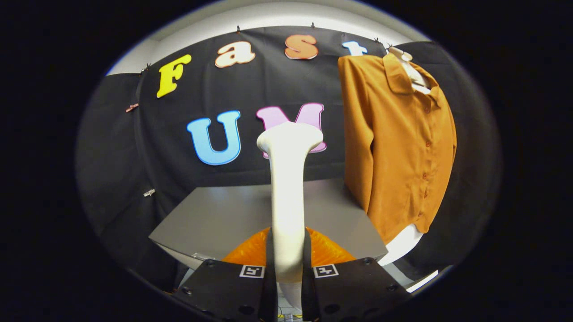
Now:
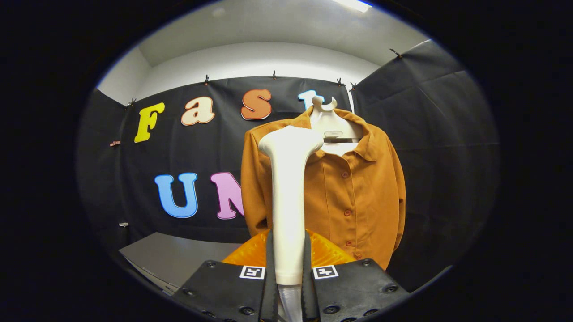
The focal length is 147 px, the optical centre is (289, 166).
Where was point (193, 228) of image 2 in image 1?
[233, 174]
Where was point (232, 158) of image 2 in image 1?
[280, 92]
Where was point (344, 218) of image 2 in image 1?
[425, 149]
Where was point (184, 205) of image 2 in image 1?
[225, 148]
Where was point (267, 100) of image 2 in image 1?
[313, 44]
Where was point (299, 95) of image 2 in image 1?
[343, 44]
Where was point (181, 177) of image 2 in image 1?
[220, 117]
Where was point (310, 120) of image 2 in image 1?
[398, 63]
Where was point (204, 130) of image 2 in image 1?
[244, 69]
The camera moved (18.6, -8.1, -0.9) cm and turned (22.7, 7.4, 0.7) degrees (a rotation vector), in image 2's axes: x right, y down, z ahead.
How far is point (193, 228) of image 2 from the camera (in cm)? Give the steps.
Same point in image 1: (233, 174)
Lens distortion: too large to triangulate
Depth: about 68.8 cm
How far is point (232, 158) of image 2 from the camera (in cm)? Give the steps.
Same point in image 1: (280, 92)
Lens distortion: too large to triangulate
Depth: about 80.1 cm
